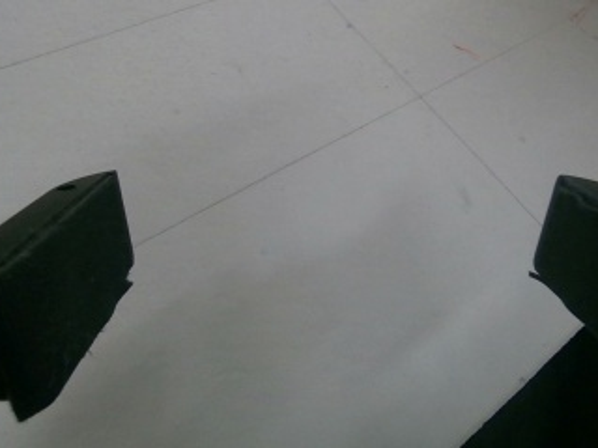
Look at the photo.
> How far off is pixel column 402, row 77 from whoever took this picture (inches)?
It's about 7.1 in away.
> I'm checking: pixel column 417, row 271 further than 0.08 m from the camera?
yes
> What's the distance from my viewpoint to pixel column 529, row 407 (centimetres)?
Approximately 12.7 cm.
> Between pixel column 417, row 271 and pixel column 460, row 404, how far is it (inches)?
Around 1.7 in.
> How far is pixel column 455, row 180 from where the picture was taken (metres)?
It's 0.160 m away.
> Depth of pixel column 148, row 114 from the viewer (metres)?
Roughly 0.155 m.
